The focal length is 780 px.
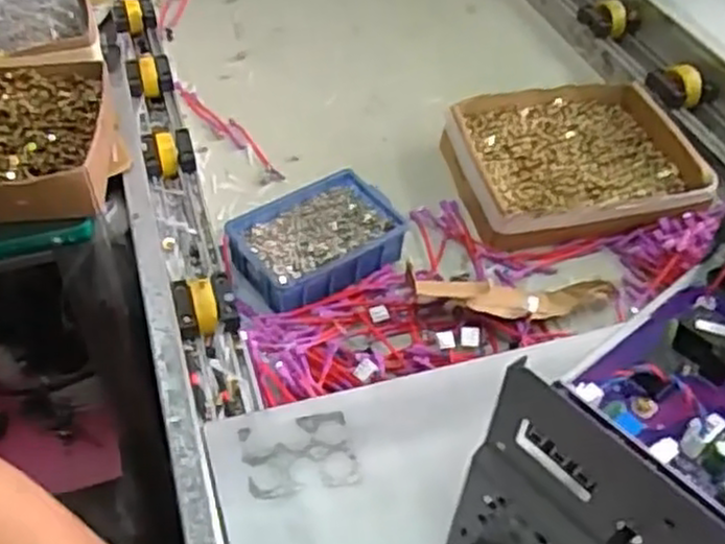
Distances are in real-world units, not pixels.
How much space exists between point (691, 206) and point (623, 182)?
69 mm

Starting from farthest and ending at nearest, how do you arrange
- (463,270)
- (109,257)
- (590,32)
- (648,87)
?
(590,32) > (648,87) > (463,270) > (109,257)

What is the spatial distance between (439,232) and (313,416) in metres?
0.289

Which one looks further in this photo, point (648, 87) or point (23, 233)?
point (648, 87)

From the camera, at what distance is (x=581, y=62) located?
97.6 cm

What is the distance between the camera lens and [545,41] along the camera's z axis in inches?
39.73

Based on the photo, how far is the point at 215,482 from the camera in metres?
0.514

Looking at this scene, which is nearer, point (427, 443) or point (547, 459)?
point (547, 459)

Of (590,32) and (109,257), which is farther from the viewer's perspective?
(590,32)

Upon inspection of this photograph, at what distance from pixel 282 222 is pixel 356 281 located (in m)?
0.089

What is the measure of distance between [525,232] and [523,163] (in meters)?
0.099

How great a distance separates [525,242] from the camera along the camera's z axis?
76.8 centimetres

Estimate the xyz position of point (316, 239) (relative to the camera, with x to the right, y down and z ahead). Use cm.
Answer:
(-4.5, -3.1, 73.6)

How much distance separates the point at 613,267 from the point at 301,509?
41.1 centimetres

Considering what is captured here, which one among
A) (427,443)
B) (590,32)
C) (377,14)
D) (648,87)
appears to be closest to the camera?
(427,443)

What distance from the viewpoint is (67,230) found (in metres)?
0.656

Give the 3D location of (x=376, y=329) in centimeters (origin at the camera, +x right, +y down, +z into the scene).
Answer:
(1.0, 4.9, 69.3)

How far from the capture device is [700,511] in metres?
0.318

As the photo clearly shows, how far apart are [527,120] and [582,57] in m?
0.172

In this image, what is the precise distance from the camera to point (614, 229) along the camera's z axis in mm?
776

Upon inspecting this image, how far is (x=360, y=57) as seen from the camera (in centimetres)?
100.2

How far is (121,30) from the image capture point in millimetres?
969

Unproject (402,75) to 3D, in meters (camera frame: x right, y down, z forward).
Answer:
(0.049, -0.247, 0.988)
